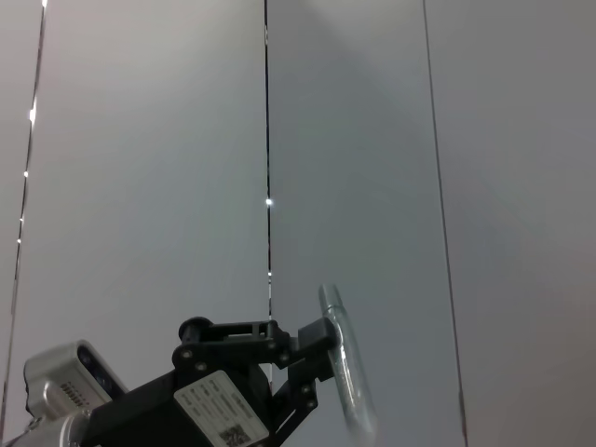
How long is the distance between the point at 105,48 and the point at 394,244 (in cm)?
57.7

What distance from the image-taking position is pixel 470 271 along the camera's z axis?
0.660 m

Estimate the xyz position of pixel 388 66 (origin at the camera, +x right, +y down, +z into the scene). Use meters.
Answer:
(0.123, -0.231, 0.825)

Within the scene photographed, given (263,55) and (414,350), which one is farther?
(263,55)

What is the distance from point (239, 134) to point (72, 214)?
337 millimetres

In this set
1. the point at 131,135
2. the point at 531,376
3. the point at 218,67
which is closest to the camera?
the point at 531,376

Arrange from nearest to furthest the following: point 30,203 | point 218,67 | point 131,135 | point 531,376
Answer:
point 531,376 → point 30,203 → point 131,135 → point 218,67

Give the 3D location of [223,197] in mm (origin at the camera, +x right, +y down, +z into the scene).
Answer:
(-144, -48, 996)

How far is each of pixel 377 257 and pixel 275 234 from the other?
0.280 meters

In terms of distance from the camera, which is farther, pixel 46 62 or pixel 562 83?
pixel 46 62

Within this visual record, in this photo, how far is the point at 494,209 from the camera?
645 mm

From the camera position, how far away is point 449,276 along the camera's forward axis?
0.686 meters

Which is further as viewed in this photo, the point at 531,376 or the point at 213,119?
the point at 213,119

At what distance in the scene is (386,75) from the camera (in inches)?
32.53

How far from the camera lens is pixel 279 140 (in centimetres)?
104.9

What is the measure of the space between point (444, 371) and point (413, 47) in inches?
17.16

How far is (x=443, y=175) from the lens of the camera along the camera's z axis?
712mm

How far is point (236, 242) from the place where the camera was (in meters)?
0.991

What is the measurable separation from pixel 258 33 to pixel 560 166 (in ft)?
2.357

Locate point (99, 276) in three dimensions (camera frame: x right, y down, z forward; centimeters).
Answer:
(-30.7, 7.7, 85.0)

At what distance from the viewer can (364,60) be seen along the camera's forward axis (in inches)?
34.44

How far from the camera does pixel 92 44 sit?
92.8cm

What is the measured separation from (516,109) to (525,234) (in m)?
0.143
